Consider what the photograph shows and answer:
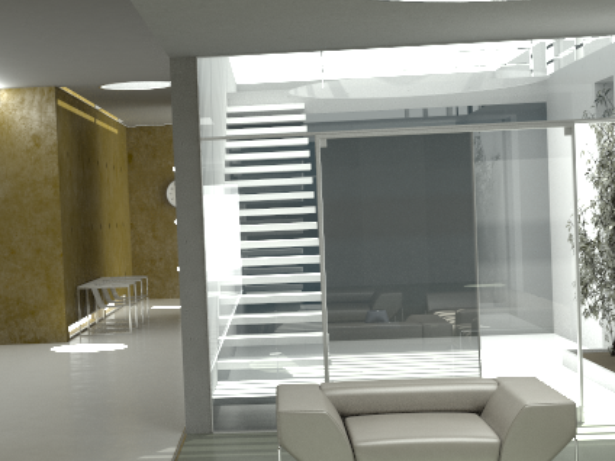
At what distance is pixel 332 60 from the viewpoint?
9.19 m

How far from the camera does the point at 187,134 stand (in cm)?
917

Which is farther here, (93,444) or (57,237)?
(57,237)

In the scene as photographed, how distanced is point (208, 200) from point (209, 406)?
1479mm

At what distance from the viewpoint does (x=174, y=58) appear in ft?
30.0

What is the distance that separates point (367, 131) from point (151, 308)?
13317mm

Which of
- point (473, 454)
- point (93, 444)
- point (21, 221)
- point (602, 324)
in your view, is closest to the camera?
point (473, 454)

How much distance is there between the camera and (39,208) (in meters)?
16.2

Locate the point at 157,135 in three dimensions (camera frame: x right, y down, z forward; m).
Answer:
(-2.84, -1.80, 24.21)

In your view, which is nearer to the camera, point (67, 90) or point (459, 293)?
point (459, 293)

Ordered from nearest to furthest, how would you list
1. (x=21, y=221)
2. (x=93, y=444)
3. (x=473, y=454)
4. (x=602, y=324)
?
1. (x=473, y=454)
2. (x=93, y=444)
3. (x=602, y=324)
4. (x=21, y=221)

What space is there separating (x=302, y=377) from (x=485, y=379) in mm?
2125

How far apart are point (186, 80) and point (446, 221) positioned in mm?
2085

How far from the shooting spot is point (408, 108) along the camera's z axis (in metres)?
9.21

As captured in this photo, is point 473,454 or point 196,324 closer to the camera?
point 473,454

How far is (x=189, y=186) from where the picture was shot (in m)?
9.17

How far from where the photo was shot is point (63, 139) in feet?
54.8

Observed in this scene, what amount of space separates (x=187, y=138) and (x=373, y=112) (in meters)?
1.32

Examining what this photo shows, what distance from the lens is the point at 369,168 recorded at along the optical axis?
9168 mm

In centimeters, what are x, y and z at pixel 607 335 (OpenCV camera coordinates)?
(295, 105, 1316)

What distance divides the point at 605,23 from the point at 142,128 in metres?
16.3

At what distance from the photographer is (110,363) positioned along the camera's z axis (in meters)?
13.8

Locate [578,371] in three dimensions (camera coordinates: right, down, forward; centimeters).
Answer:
(188, 99, 923)
